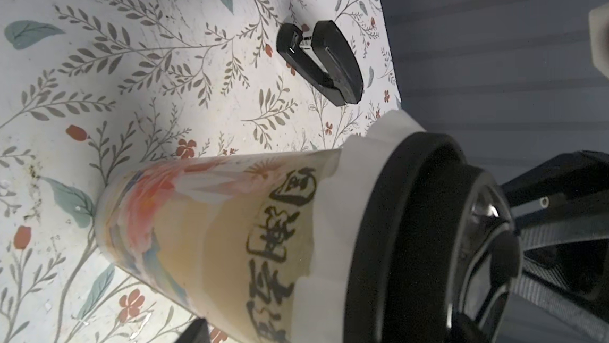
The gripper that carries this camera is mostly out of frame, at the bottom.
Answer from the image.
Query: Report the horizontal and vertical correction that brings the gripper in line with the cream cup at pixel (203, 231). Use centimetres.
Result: left by 4.2 centimeters; up by 0.4 centimeters
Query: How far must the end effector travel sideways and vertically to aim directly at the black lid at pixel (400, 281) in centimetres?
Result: right by 1.7 centimeters; up by 2.3 centimeters
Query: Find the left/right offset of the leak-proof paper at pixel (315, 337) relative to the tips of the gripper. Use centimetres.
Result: left by 0.2 centimeters
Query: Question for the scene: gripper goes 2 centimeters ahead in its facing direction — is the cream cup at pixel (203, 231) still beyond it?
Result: yep
